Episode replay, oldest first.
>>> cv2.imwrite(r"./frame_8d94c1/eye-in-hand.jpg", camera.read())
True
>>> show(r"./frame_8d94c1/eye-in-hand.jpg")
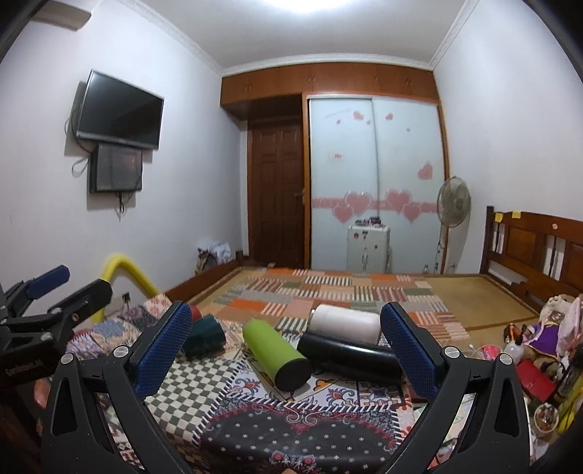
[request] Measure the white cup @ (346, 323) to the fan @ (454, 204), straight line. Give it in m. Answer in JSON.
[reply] {"result_m": 1.71}
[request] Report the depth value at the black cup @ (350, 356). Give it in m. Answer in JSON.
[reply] {"result_m": 0.31}
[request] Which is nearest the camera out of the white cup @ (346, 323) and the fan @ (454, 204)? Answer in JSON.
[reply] {"result": "white cup"}
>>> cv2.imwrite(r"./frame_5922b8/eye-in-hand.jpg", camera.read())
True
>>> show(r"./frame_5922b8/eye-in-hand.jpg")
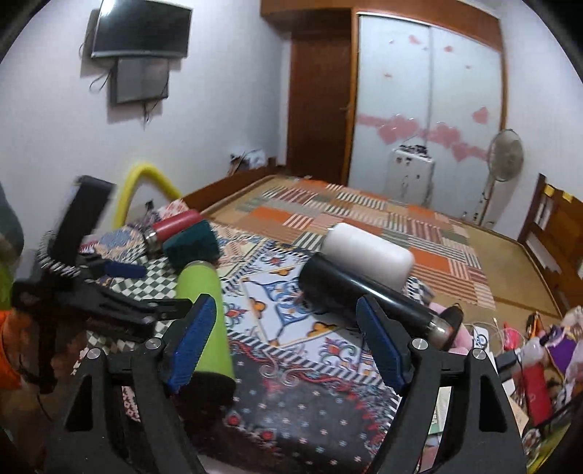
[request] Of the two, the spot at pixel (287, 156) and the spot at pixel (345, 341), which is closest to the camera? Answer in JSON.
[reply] {"result": "spot at pixel (345, 341)"}
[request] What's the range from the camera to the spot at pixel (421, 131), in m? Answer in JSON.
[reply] {"result_m": 1.58}
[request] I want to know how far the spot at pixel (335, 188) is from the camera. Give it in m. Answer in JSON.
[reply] {"result_m": 1.34}
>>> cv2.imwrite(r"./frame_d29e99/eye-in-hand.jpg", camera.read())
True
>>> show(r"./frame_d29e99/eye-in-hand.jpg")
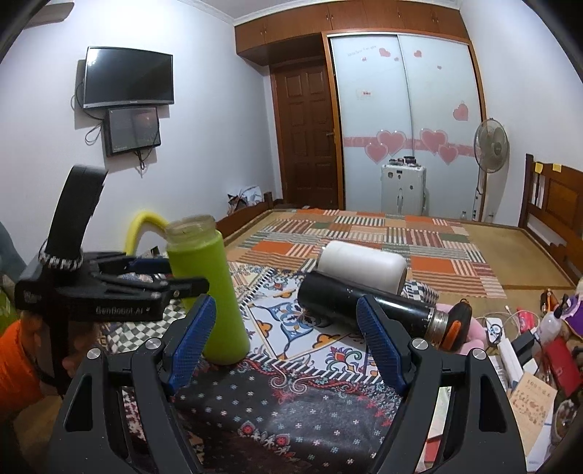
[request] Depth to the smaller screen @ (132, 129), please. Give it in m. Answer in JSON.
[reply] {"result_m": 1.00}
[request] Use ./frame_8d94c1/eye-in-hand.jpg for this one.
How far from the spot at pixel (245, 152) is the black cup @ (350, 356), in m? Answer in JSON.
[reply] {"result_m": 3.06}
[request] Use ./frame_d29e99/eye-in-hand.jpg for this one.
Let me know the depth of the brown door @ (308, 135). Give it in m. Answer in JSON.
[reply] {"result_m": 2.62}
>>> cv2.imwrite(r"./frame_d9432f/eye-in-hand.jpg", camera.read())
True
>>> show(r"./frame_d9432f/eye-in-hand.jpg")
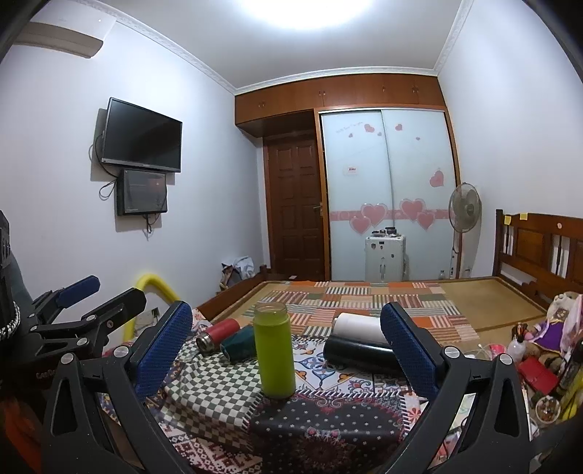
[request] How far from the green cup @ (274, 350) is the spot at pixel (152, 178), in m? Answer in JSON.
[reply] {"result_m": 1.43}
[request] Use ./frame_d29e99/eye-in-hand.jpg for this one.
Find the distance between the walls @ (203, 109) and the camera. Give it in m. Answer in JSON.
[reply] {"result_m": 1.64}
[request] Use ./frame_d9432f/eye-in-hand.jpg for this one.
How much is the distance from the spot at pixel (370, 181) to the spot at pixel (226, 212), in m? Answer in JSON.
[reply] {"result_m": 1.56}
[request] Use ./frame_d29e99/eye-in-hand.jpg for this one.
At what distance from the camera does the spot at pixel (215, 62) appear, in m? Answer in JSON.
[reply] {"result_m": 1.59}
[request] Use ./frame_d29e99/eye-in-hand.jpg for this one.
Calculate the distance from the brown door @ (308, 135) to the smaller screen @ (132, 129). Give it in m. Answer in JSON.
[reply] {"result_m": 2.14}
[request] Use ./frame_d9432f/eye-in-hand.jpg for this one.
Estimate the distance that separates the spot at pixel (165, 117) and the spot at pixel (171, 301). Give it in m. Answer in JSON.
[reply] {"result_m": 1.39}
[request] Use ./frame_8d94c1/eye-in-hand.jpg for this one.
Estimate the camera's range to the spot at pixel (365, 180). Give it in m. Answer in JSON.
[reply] {"result_m": 2.10}
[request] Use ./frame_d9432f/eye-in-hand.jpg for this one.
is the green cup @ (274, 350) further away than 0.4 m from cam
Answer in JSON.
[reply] {"result": false}
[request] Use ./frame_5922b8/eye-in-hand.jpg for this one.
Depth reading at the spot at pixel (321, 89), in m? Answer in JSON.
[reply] {"result_m": 2.27}
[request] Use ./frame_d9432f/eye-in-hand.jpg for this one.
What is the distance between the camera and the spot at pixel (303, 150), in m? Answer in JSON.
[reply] {"result_m": 2.92}
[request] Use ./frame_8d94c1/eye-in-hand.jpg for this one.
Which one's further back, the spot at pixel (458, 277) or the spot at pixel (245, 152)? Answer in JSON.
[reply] {"result": "spot at pixel (245, 152)"}
